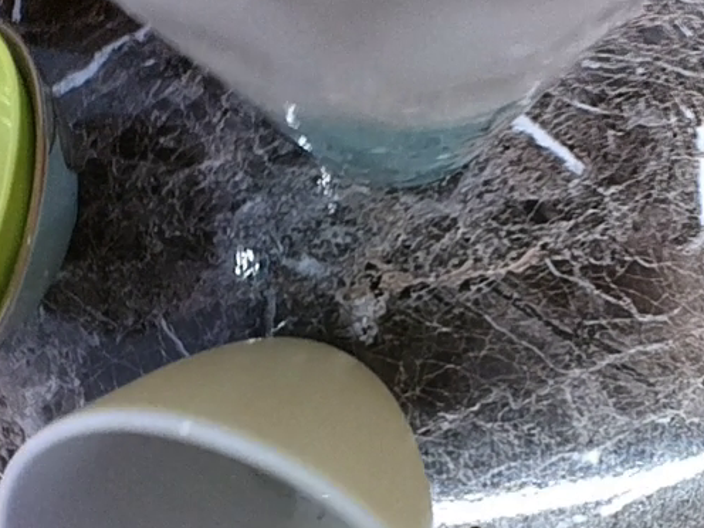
Say the depth of point 234,217. Measure in inches.
approximately 6.5 in
How far away does point 298,195 sit from the point where this was shot? Measure in inches.
approximately 6.4 in
In this picture, how far from the camera is point 101,71? Measure in inches.
approximately 6.8 in
Say the depth of point 68,355. Measure in inches.
approximately 6.8 in
How far are point 68,355 and point 298,195 from each other? Measure in inches.
approximately 4.5 in
How far away does point 496,426 sit from the point where this was shot? Measure in inches.
approximately 6.1 in
